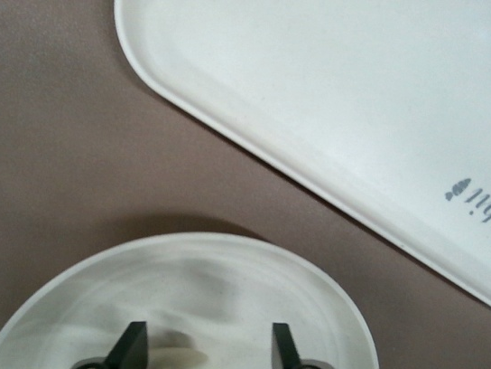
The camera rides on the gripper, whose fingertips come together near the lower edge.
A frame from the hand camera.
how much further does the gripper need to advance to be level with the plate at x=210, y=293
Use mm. Roughly 6 millimetres ahead of the tips.
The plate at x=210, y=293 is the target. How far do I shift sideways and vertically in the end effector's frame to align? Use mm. The gripper should go 1 millimetre right and 27 millimetres up.
